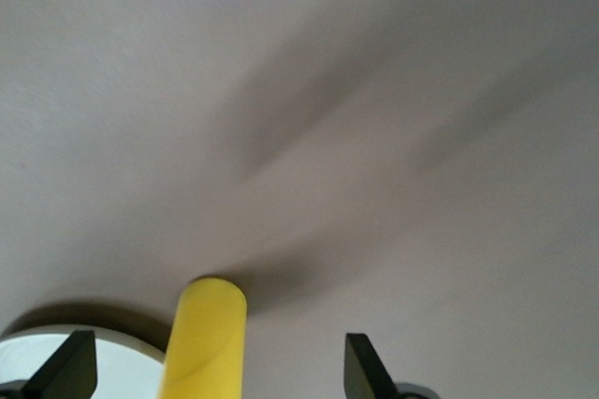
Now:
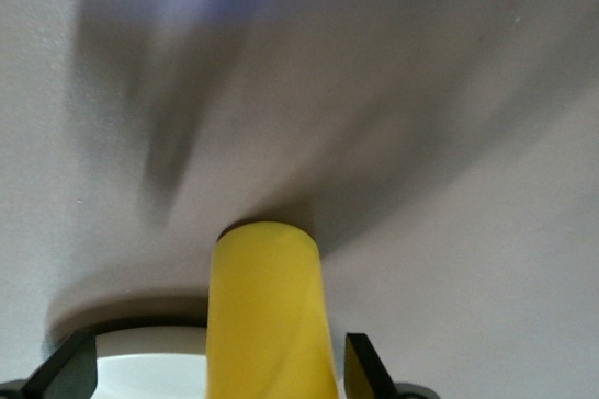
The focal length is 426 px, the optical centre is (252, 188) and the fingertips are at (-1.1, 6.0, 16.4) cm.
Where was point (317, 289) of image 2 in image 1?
[241, 337]
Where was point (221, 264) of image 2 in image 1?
[188, 301]
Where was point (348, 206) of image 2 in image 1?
[273, 287]
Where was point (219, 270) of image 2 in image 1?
[186, 305]
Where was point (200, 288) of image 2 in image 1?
[160, 313]
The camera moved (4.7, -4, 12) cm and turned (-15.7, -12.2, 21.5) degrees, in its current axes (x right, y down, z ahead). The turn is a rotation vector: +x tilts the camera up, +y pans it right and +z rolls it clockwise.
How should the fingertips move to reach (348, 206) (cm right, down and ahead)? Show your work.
In image 1: (273, 287)
Lens distortion: small
Corrected for the turn = (273, 287) rotated by (15.7, 12.2, -21.5) degrees = (377, 140)
Disparity in y = 140 - 206 = -66 px
Pixels from centre = 140 - 188 = -48 px
Depth = (focal length × move down - pixels from centre × move ahead) / disparity = (426 × (-4) - (-48) × 12) / (-66) = (-1704 - (-576)) / (-66) = -1128 / (-66) = 17.1 cm
Right of the camera = (x - centre x) × depth / focal length = (348 - 252) × 17.1 / 426 = 3.9 cm
Down from the camera = (y - centre y) × depth / focal length = (206 - 188) × 17.1 / 426 = 0.7 cm
From the fingertips = (right, down, depth) - fingertips = (3.9, 0.7, 17.1) - (-1.1, 6.0, 16.4) = (5.0, -5.3, 0.7) cm
Between the fingers? no
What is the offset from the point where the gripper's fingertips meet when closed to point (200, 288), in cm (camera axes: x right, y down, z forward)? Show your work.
In image 1: (160, 313)
Lens distortion: small
Corrected for the turn = (160, 313) rotated by (15.7, 12.2, -21.5) degrees = (280, 201)
Disparity in y = 201 - 288 = -87 px
Pixels from centre = 201 - 188 = 13 px
Depth = (focal length × move down - pixels from centre × move ahead) / disparity = (426 × (-4) - 13 × 12) / (-87) = (-1704 - 156) / (-87) = -1860 / (-87) = 21.4 cm
Right of the camera = (x - centre x) × depth / focal length = (200 - 252) × 21.4 / 426 = -2.6 cm
Down from the camera = (y - centre y) × depth / focal length = (288 - 188) × 21.4 / 426 = 5.0 cm
From the fingertips = (right, down, depth) - fingertips = (-2.6, 5.0, 21.4) - (-1.1, 6.0, 16.4) = (-1.5, -1.0, 5.0) cm
Between the fingers? no
